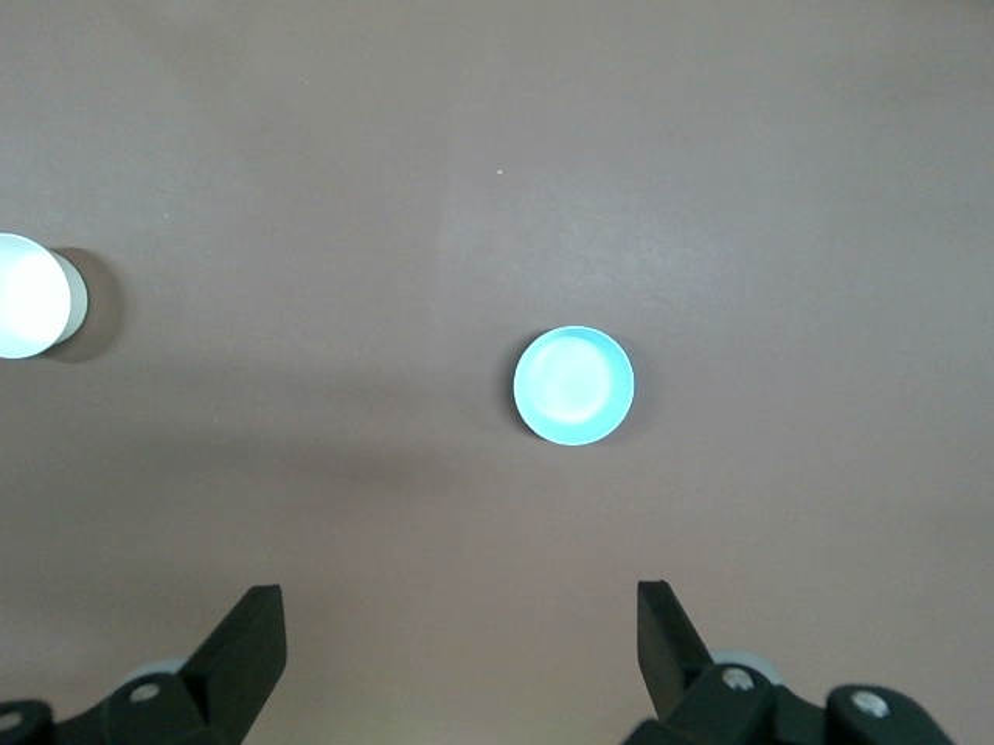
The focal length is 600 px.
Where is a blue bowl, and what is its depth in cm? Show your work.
Position in the image: (573, 387)
Edge pixels: (513, 386), (634, 386)
Size in pixels = 634 - 513 = 121 px
Real size ≈ 12.2 cm
Distance = focal length × real size / size in pixels = 600 × 12.2 / 121 = 60.5 cm
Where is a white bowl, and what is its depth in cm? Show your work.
Position in the image: (28, 295)
Edge pixels: (44, 247), (44, 351)
Size in pixels = 351 - 247 = 104 px
Real size ≈ 10.0 cm
Distance = focal length × real size / size in pixels = 600 × 10.0 / 104 = 57.7 cm
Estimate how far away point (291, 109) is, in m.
0.600
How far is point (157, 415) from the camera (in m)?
0.637
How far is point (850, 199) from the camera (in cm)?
61.7
